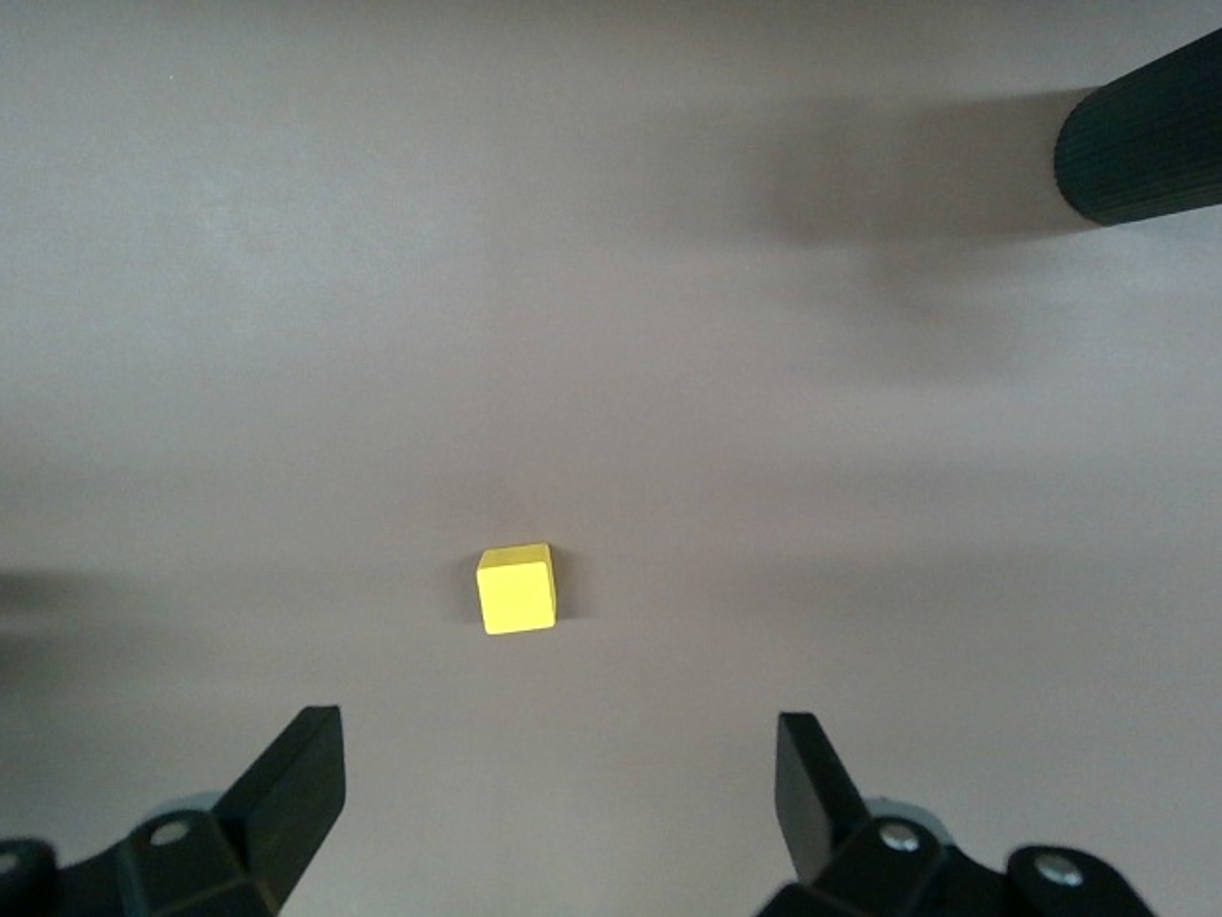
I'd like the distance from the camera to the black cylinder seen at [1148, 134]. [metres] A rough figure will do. The depth is 0.42 metres.
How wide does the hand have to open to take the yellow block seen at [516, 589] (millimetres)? It measures about 56 millimetres.
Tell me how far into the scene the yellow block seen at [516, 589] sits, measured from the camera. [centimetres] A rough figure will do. Approximately 52 centimetres.
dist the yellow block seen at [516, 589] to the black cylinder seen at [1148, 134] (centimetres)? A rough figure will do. I'd say 48 centimetres.
